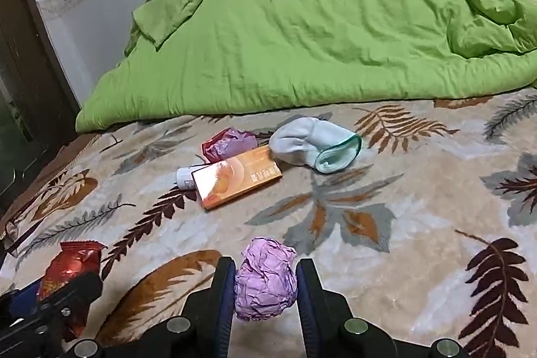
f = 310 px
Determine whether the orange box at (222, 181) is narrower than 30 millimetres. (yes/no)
no
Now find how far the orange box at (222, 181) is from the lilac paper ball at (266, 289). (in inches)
10.0 inches
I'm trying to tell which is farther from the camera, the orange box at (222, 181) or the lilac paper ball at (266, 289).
the orange box
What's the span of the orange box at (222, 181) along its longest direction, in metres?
0.095 metres
